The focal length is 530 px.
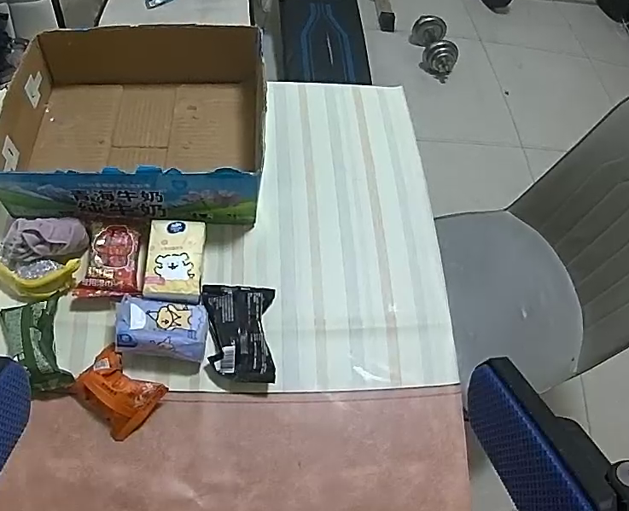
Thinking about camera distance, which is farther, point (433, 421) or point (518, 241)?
point (518, 241)

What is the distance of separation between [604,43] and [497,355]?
6.720 ft

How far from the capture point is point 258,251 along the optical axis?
0.619 metres

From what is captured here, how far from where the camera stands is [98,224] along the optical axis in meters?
0.581

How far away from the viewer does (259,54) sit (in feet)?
2.153

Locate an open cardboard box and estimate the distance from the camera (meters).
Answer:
(138, 113), 0.685 meters

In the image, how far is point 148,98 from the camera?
699 millimetres

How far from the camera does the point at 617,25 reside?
2.260 metres

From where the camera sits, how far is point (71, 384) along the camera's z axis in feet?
1.619

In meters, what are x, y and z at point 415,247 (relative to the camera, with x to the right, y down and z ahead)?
(0.126, -0.008, 0.650)

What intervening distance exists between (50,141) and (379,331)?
1.633ft

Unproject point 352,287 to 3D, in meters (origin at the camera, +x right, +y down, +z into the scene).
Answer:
(0.044, 0.038, 0.613)

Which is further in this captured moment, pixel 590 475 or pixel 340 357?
pixel 340 357

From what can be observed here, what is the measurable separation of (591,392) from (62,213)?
137.8cm

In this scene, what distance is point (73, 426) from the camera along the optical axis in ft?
1.610

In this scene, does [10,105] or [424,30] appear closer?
[10,105]

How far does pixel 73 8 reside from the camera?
1759 mm

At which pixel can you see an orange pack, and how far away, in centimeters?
(117, 391), 47.8 centimeters

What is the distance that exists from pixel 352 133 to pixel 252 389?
14.91 inches
